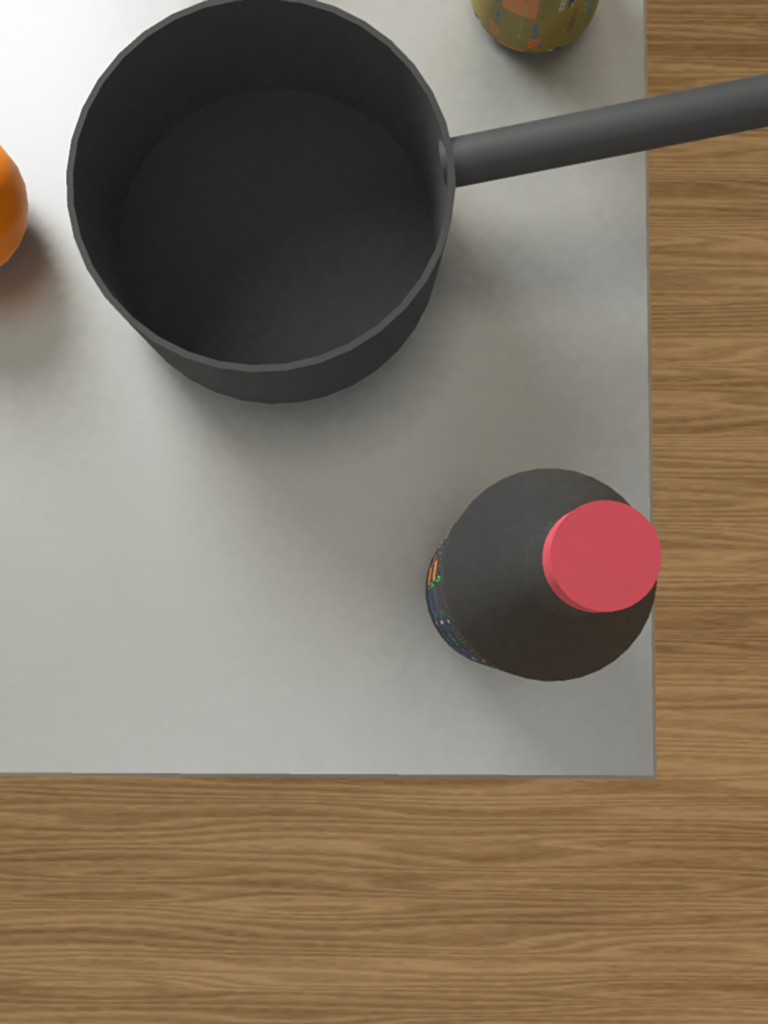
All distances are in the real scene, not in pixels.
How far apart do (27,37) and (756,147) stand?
83.8 cm

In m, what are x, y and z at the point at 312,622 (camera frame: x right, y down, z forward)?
(-0.035, 0.055, 0.654)

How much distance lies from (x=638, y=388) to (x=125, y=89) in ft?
0.935

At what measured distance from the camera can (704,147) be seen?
130.2 centimetres

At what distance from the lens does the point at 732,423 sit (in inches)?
50.28

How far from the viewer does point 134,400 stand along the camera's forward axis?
0.663 metres

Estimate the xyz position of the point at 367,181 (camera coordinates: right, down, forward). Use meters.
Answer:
(-0.008, -0.167, 0.670)

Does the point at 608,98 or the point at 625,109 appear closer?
the point at 625,109

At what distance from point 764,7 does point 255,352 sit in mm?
894

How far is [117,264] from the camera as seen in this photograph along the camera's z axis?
2.150 ft

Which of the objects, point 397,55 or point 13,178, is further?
point 13,178

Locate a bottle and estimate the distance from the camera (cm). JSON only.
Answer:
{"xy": [545, 576], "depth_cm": 37.7}

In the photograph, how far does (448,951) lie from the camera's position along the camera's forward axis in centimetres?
123.1

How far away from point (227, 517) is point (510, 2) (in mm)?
283

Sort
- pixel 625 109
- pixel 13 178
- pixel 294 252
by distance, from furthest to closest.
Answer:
pixel 294 252 → pixel 13 178 → pixel 625 109

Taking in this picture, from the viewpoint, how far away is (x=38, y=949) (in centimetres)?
123.0

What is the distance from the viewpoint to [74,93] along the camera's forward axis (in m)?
0.678

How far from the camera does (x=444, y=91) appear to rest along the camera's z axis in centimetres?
67.8
